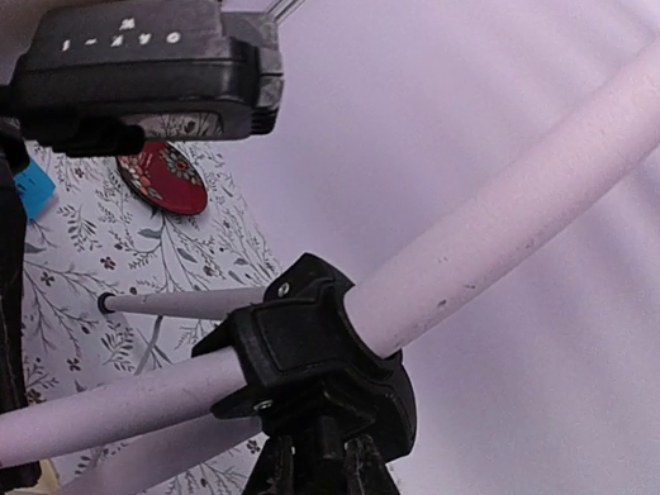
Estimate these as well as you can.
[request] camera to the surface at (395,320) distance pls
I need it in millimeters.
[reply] 91mm
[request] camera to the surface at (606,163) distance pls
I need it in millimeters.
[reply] 75mm
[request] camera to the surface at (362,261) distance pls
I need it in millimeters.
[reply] 621mm
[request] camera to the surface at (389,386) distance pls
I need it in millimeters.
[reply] 96mm
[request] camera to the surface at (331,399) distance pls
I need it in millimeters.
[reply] 85mm
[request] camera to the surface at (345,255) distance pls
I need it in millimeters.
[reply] 636mm
